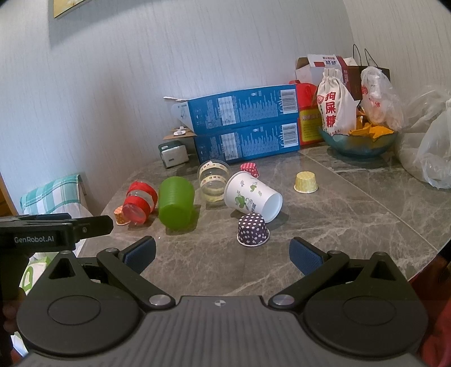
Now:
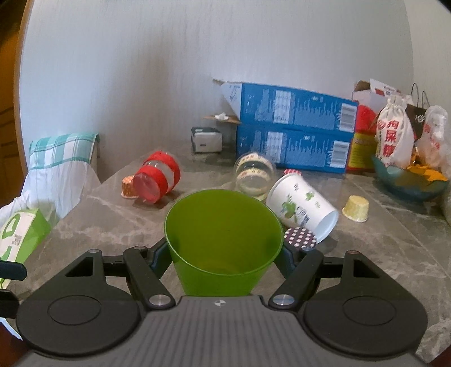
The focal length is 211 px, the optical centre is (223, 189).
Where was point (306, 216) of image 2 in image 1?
[253, 204]
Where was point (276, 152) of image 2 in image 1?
[233, 150]
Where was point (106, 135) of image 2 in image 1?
[86, 173]
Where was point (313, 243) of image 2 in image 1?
[261, 222]
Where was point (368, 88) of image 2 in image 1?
[308, 63]
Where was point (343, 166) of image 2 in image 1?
[296, 143]
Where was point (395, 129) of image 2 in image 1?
[333, 100]
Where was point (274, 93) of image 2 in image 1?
[217, 101]
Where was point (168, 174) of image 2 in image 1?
[147, 198]
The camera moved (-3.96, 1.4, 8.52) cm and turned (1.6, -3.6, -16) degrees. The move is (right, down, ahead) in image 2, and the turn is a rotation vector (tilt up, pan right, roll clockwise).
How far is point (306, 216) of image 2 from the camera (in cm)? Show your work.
Same point in image 1: (253, 204)
Lens distortion: too large to triangulate
Estimated depth ≈ 22.8 cm
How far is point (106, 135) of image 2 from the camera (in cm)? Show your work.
Same point in image 1: (86, 173)
Lens distortion: too large to triangulate
Estimated depth ≈ 75.4 cm
